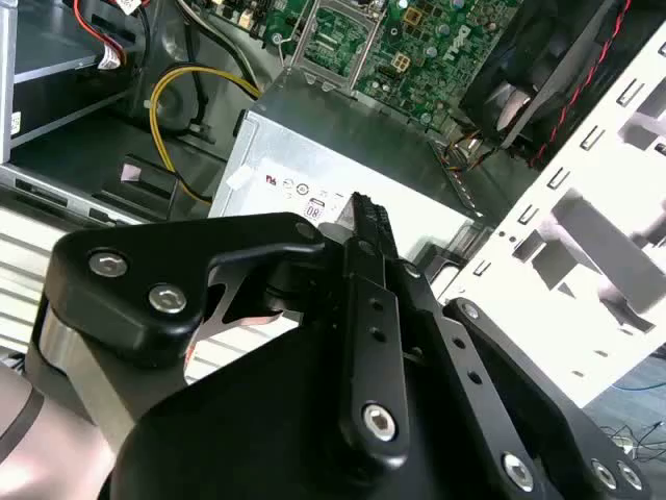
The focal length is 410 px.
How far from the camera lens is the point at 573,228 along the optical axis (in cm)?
37.2

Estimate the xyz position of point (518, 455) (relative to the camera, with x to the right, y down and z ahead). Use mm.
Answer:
(31, 35, 68)

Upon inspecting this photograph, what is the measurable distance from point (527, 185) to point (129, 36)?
1.008 feet

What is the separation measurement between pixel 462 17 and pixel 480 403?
30.3 centimetres

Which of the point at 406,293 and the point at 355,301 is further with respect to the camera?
the point at 406,293

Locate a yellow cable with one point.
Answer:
(153, 108)

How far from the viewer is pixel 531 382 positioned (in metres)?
0.095

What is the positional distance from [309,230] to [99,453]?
16.19 inches

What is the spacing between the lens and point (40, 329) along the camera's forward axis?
0.081 metres

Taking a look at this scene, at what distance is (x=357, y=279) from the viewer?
0.325 feet

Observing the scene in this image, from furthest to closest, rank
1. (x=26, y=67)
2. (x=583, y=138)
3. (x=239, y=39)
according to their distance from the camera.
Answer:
(x=239, y=39), (x=26, y=67), (x=583, y=138)

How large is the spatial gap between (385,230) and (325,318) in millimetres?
56

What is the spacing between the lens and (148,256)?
8.1cm

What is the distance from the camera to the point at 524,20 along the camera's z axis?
24.8cm

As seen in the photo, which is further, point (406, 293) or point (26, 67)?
point (26, 67)

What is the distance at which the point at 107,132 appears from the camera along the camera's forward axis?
31.7 cm

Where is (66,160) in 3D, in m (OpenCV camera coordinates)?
(-0.168, -0.055, 0.257)

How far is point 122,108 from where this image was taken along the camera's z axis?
34.0cm
